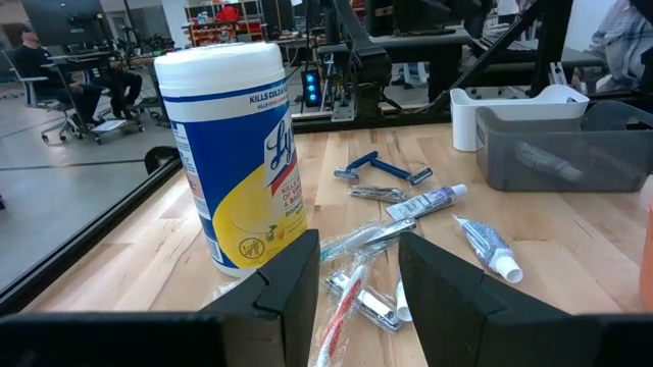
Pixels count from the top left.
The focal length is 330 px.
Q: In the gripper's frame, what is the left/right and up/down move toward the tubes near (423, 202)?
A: right 81 mm, down 69 mm
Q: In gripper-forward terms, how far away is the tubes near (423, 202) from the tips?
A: 200 mm
